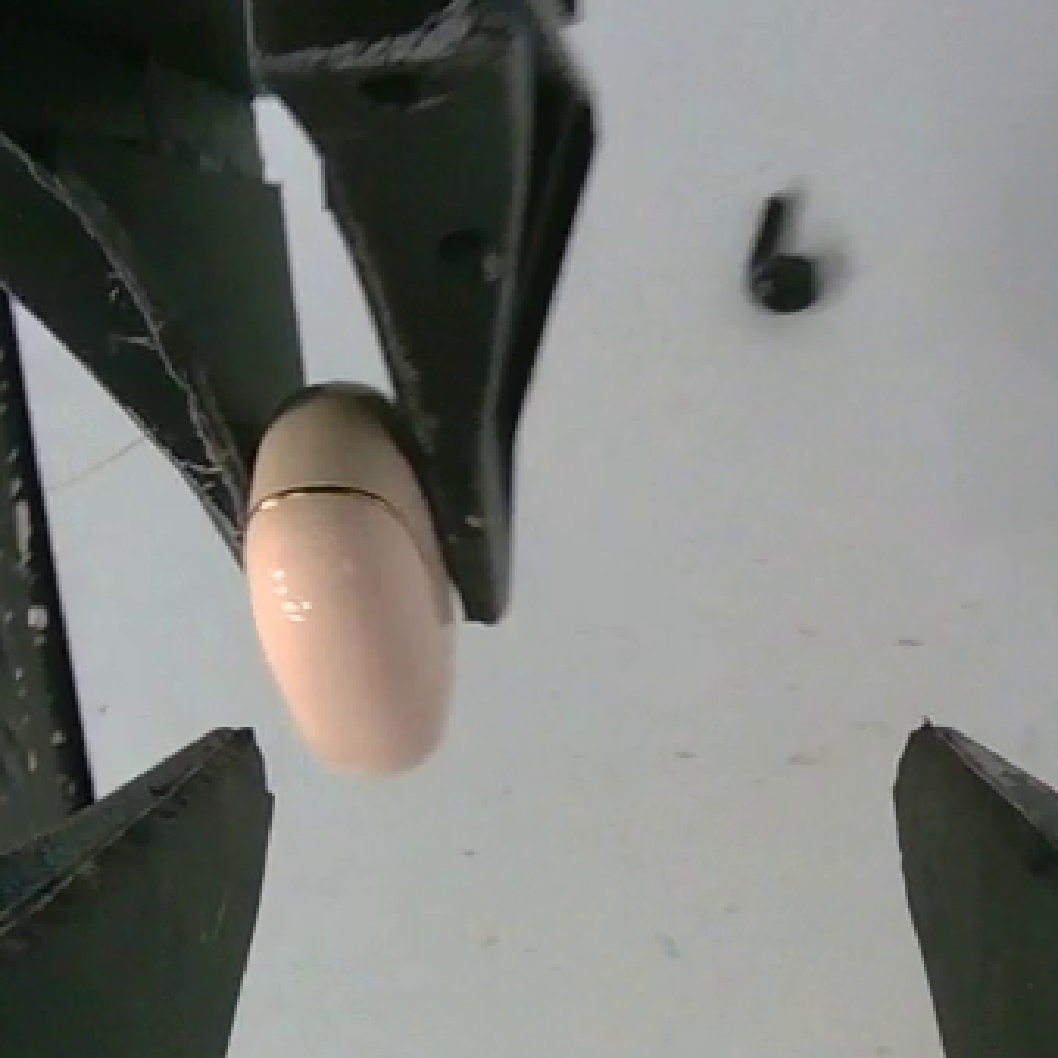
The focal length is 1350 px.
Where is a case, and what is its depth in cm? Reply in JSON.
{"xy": [351, 613], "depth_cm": 16.8}
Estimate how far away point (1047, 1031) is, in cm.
10.2
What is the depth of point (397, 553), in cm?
17.1
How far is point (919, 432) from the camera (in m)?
0.34
